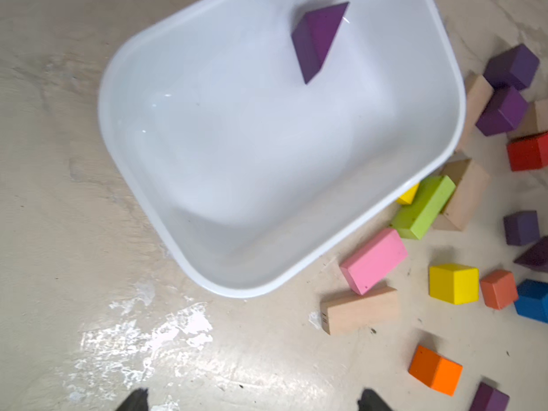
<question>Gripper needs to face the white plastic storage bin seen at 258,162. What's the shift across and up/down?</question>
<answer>The horizontal and vertical correction to target the white plastic storage bin is 3 mm to the right and 25 mm up.</answer>
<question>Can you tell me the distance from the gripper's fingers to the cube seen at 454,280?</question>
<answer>From the end effector fingertips to the cube seen at 454,280 it is 259 mm.</answer>
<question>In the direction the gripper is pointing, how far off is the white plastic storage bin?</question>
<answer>Counting only the direction the gripper points, the white plastic storage bin is ahead of the jaw tips by 186 mm.</answer>
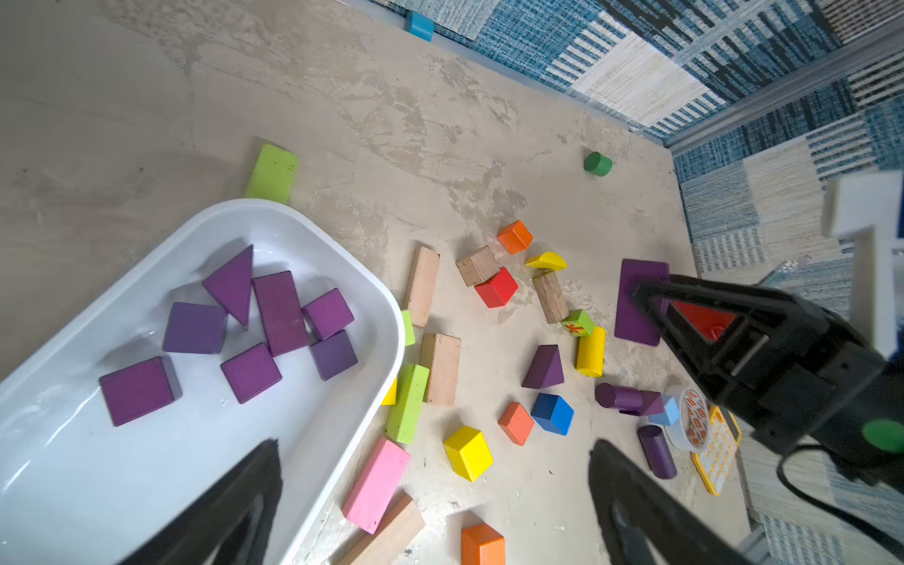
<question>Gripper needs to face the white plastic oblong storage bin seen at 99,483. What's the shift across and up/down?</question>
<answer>The horizontal and vertical correction to target the white plastic oblong storage bin is 207 mm to the left and 107 mm down.</answer>
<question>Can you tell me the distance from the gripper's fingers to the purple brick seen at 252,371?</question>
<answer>From the end effector fingertips to the purple brick seen at 252,371 it is 175 mm.</answer>
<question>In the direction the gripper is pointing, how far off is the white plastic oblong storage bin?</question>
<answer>Counting only the direction the gripper points, the white plastic oblong storage bin is ahead of the jaw tips by 56 mm.</answer>
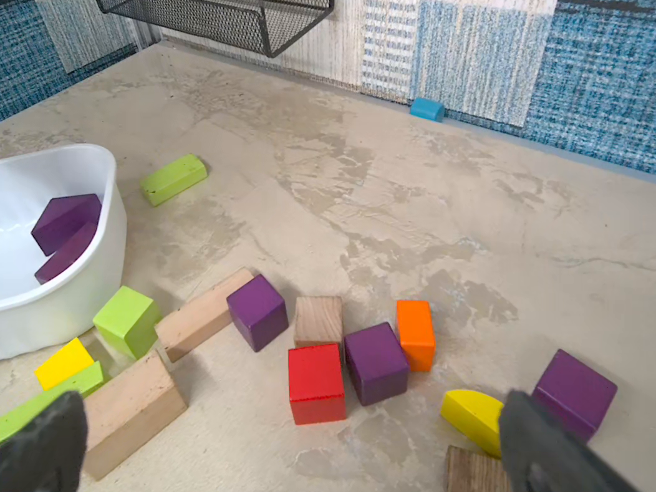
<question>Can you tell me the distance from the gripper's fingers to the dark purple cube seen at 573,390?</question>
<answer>From the end effector fingertips to the dark purple cube seen at 573,390 it is 196 mm.</answer>
